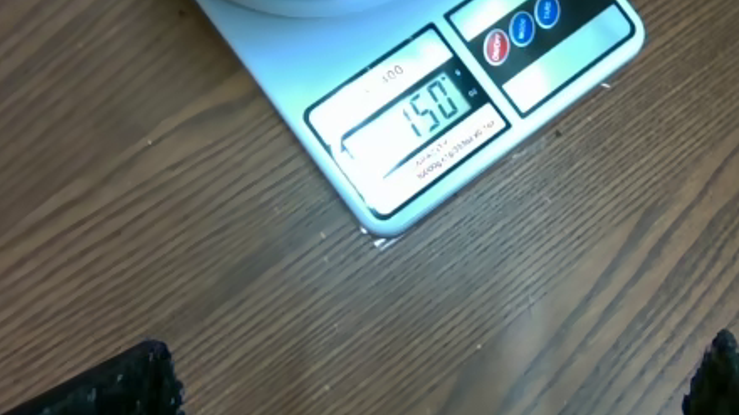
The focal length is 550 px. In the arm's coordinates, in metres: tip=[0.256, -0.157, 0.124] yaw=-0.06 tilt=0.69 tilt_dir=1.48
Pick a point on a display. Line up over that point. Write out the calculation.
Display: pixel (419, 113)
Where the gripper would land: (434, 339)
Gap right in the picture ~ -0.007 m
Gap up in the picture ~ 0.091 m
Picture right, in the arm's axes = (cos(yaw), sin(yaw)) = (cos(-0.06), sin(-0.06)) = (0.998, -0.060)
Picture up, in the arm's axes = (-sin(yaw), cos(yaw)) = (0.060, 0.998)
Move = gap right * picture right + gap up * picture up = -0.007 * (0.998, -0.060) + 0.091 * (0.060, 0.998) = (-0.002, 0.091) m
Goal = tip + move = (0.256, -0.157) + (-0.002, 0.091) = (0.254, -0.066) m
Distance to move = sqrt((-0.002)**2 + 0.091**2) = 0.091 m
Lined up to begin with (within 0.02 m)? 0.091 >= 0.02, so no
